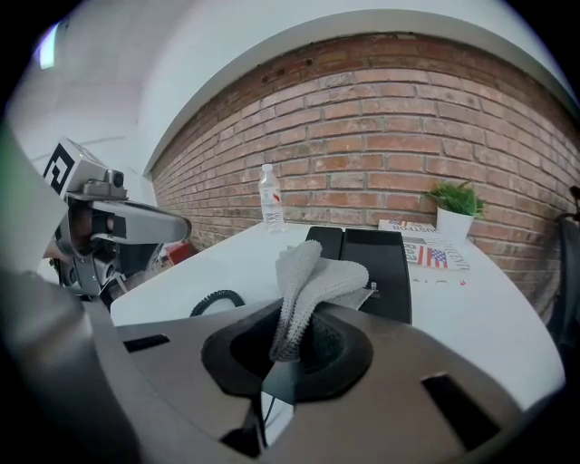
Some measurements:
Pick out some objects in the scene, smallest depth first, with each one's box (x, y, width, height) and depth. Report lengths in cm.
1. black coiled cable: [189, 290, 56, 27]; 18.5 cm
2. clear plastic bottle: [258, 164, 27, 68]; 40.6 cm
3. red box: [166, 241, 29, 25]; 97.5 cm

